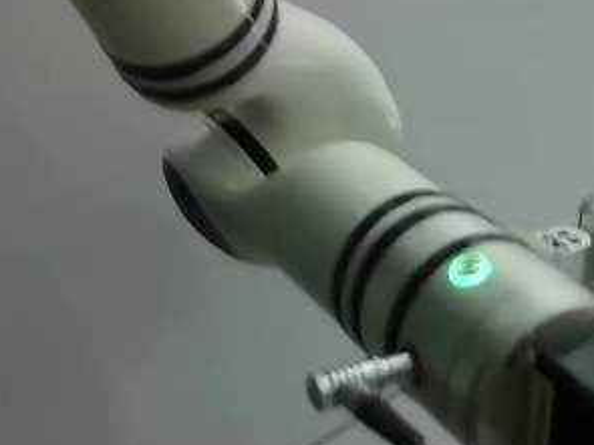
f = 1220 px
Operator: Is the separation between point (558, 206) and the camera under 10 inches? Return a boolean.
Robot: False
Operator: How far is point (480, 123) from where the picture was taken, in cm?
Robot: 63.0 centimetres.
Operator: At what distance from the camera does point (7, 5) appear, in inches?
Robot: 22.6 inches.
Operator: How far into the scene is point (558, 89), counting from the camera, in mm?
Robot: 638 millimetres.
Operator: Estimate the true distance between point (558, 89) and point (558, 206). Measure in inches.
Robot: 2.4 inches.
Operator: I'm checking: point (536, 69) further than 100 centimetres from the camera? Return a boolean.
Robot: False
